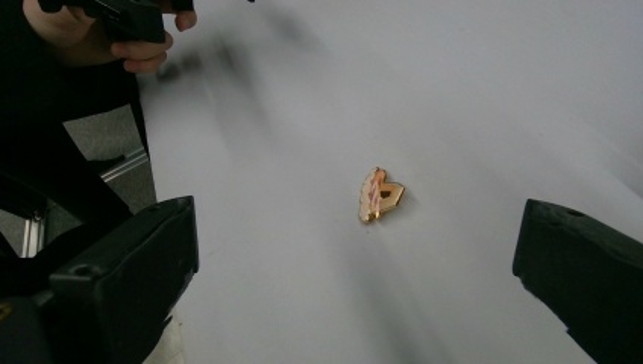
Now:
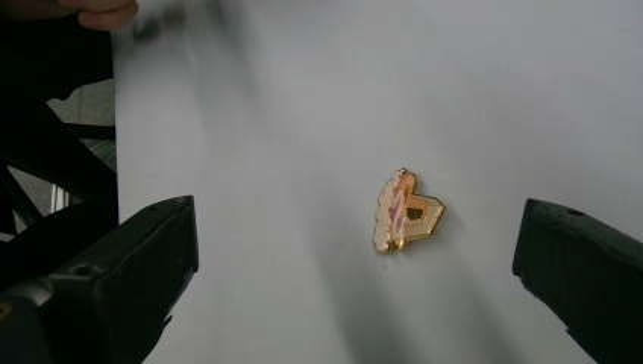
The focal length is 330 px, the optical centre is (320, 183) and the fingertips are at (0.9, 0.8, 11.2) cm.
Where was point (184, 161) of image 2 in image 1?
[209, 171]
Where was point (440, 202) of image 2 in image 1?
[401, 185]
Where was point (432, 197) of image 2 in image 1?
[397, 182]
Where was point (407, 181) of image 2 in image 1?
[379, 175]
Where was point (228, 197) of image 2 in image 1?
[246, 195]
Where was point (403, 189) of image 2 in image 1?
[377, 180]
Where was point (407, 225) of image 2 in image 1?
[381, 201]
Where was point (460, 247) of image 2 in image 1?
[417, 215]
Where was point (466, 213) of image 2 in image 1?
[419, 194]
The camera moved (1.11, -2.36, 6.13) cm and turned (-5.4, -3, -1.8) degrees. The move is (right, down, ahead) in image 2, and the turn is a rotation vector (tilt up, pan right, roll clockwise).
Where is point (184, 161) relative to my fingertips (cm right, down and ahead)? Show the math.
Match in image 1: (209, 171)
Lens distortion: small
Corrected for the turn = (209, 171) rotated by (5.4, 3, 1.8) degrees = (228, 137)
Disparity in x = 228 − 184 = 44 px
Pixels from centre = 228 − 320 = -92 px
Depth = (focal length × move right − pixels from centre × move ahead) ÷ disparity = (330 × 1.11 − (-92) × 6.13) ÷ 44 = (366.3 − (-563.96)) ÷ 44 = 930.26 ÷ 44 = 21.1 cm
Right of the camera = (x − centre x) × depth ÷ focal length = (184 − 320) × 21.1 ÷ 330 = -8.7 cm
Down from the camera = (y − centre y) × depth ÷ focal length = (161 − 183) × 21.1 ÷ 330 = -1.4 cm
From the fingertips = (right, down, depth) − fingertips = (-8.7, -1.4, 21.1) − (0.9, 0.8, 11.2) = (-9.6, -2.2, 9.9) cm
Between the fingers? no
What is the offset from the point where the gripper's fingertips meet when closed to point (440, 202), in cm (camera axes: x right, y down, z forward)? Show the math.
Match in image 1: (401, 185)
Lens distortion: small
Corrected for the turn = (401, 185) rotated by (5.4, 3, 1.8) degrees = (420, 156)
Disparity in y = 156 − 202 = -46 px
Pixels from centre = 156 − 183 = -27 px
Depth = (focal length × move down − pixels from centre × move ahead) ÷ disparity = (330 × (-2.36) − (-27) × 6.13) ÷ (-46) = (-778.8 − (-165.51)) ÷ (-46) = -613.29 ÷ (-46) = 13.3 cm
Right of the camera = (x − centre x) × depth ÷ focal length = (440 − 320) × 13.3 ÷ 330 = 4.8 cm
Down from the camera = (y − centre y) × depth ÷ focal length = (202 − 183) × 13.3 ÷ 330 = 0.8 cm
From the fingertips = (right, down, depth) − fingertips = (4.8, 0.8, 13.3) − (0.9, 0.8, 11.2) = (3.9, 0.0, 2.1) cm
Between the fingers? no
